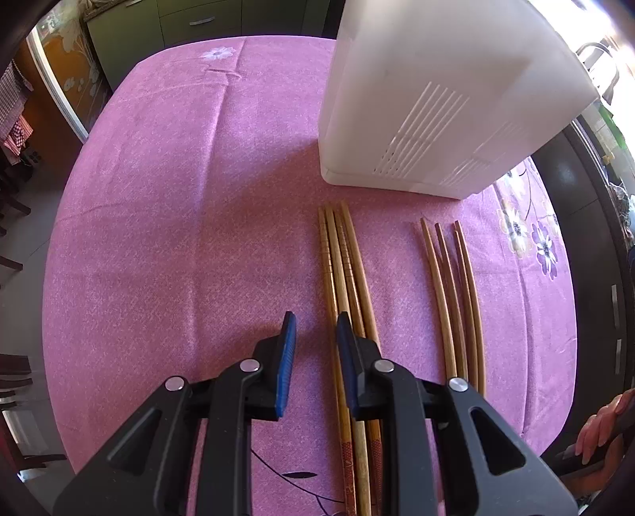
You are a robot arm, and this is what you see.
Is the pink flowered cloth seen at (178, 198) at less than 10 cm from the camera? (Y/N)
N
